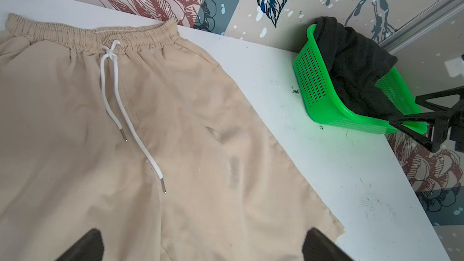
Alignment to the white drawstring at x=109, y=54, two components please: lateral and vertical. 6.3 inches left, 0.9 inches up.
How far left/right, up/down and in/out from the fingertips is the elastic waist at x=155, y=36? 3.6 inches left, 1.8 inches up, 15.7 inches forward.
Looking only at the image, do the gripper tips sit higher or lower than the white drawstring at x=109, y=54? Lower.
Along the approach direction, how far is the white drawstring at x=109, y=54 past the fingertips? Around 12.4 inches.
